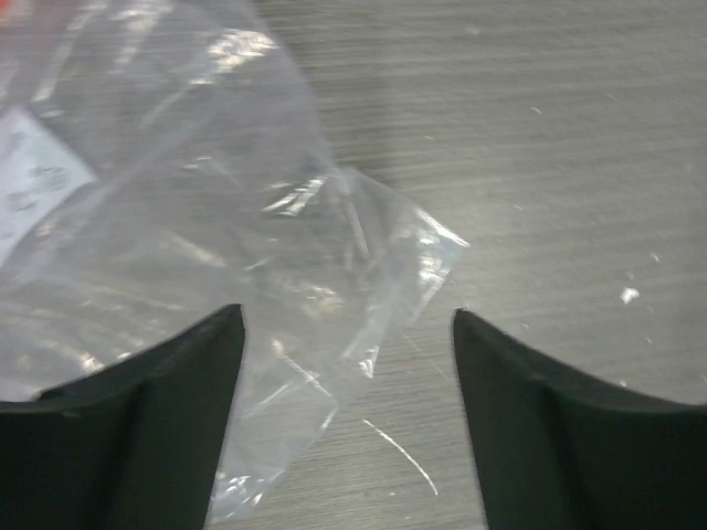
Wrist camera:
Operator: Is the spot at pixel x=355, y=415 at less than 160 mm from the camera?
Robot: no
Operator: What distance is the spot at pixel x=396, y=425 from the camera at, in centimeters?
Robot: about 27.0 cm
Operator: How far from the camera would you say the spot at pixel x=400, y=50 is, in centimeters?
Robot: about 21.7 cm
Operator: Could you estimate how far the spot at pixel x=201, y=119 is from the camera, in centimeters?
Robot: about 21.3 cm
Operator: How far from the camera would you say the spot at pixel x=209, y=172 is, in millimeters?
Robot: about 220 mm
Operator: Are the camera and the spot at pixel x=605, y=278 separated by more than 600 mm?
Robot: no
